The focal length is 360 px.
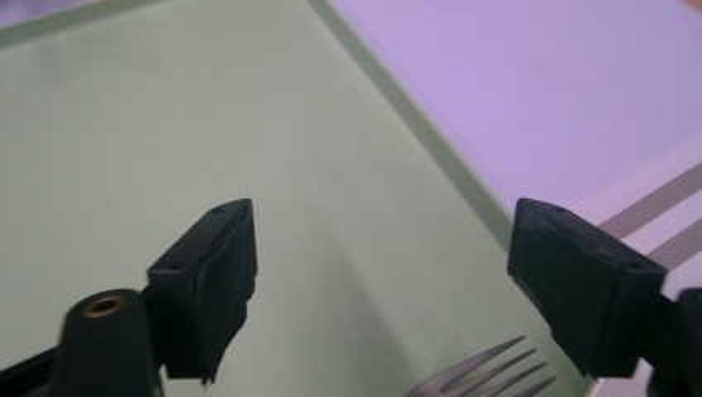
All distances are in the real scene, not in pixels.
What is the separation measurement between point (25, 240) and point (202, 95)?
0.12 metres

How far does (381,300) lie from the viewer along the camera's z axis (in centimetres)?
16.9

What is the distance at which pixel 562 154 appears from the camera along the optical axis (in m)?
0.21

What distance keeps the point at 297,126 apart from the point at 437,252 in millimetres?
112

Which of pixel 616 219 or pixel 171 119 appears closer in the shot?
pixel 616 219

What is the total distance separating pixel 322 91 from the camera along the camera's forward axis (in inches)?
9.22

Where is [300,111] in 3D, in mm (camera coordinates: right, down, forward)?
(-31, -54, 226)

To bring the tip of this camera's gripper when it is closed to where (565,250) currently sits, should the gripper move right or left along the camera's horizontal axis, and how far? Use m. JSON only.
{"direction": "right", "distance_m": 0.037}

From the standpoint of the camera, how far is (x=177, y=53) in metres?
0.25

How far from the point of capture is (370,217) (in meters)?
0.19

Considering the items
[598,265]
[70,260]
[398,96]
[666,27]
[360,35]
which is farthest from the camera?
[666,27]

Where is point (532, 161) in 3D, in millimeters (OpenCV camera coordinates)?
(106, -22, 209)

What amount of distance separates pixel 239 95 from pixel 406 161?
117mm

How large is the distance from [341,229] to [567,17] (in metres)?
0.25

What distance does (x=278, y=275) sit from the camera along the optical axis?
17.5 cm

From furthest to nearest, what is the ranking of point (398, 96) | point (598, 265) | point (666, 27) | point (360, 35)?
point (666, 27) > point (360, 35) > point (398, 96) > point (598, 265)

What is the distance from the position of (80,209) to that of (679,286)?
0.31 metres

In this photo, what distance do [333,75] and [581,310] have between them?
0.21 m

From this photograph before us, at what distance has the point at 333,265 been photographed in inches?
6.98

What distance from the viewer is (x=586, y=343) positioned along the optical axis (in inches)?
2.82

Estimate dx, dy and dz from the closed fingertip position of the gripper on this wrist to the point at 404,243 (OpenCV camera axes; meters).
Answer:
(0.019, 0.017, 0.070)

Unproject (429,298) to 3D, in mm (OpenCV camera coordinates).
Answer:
(37, 47, 169)

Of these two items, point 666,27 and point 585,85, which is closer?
point 585,85

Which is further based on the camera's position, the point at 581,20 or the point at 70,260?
the point at 581,20

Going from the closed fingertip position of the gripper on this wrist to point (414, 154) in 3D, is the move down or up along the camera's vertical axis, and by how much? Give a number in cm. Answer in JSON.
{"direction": "up", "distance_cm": 3.2}

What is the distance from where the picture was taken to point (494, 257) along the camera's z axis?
178 mm

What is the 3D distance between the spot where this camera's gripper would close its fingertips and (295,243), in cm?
8.1
